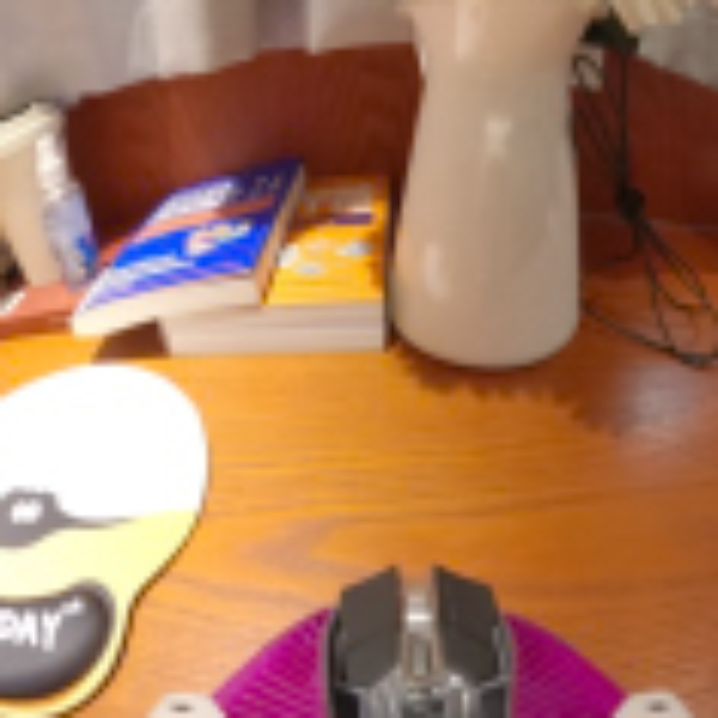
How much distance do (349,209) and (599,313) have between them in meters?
0.217

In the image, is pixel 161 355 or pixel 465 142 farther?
pixel 161 355

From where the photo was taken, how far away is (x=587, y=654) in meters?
0.186

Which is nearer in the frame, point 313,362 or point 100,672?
point 100,672

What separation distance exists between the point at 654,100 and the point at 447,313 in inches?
12.74

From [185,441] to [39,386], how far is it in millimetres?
160

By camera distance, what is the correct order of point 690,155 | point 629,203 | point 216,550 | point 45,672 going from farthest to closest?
point 690,155, point 629,203, point 216,550, point 45,672

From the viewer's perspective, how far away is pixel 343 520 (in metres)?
0.255

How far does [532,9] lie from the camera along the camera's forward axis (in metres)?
0.199

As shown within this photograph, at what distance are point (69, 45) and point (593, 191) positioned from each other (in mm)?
507

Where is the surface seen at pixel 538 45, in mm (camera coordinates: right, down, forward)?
(84, -159, 220)

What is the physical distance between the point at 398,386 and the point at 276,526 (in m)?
0.116

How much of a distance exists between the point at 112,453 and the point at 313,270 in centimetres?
18.0

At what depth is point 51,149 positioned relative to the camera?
0.349 m

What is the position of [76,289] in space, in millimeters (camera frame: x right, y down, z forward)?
(-250, -66, 419)

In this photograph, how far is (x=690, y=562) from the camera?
0.687 feet

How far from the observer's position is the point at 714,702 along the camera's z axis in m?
0.154

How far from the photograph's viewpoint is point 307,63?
432 mm

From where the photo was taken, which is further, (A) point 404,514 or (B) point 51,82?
(B) point 51,82

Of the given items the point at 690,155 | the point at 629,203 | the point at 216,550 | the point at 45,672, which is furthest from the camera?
the point at 690,155

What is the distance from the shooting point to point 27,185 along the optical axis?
377 millimetres

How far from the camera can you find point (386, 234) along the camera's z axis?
1.313 feet

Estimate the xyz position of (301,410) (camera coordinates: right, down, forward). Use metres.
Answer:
(-0.035, 0.030, 0.315)
